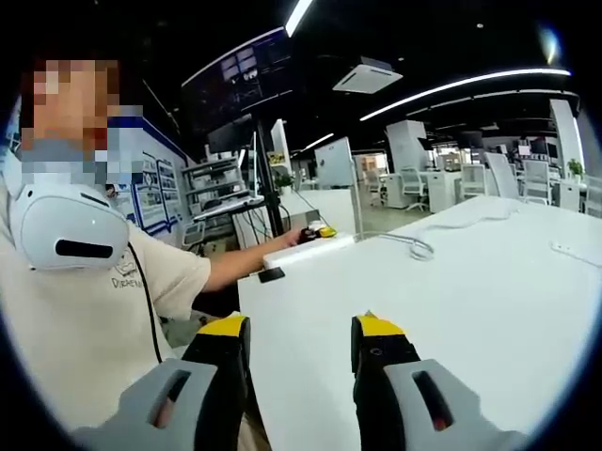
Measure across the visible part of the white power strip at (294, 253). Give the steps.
True size ≈ 23.5 cm
Opposite edges: (263, 264), (353, 235)
Apparent size = √((353 − 263)² + (264 − 235)²) = 95 px
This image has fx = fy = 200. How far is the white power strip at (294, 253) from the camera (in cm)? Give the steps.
Distance from the camera = focal length × true size / apparent size = 200 × 23.5 / 95 = 49.5 cm
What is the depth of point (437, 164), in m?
4.28
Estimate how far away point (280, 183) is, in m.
3.19
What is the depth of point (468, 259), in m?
0.27
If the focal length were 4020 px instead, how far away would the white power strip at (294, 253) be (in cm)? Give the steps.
Distance from the camera = focal length × true size / apparent size = 4020 × 23.5 / 95 = 994.4 cm
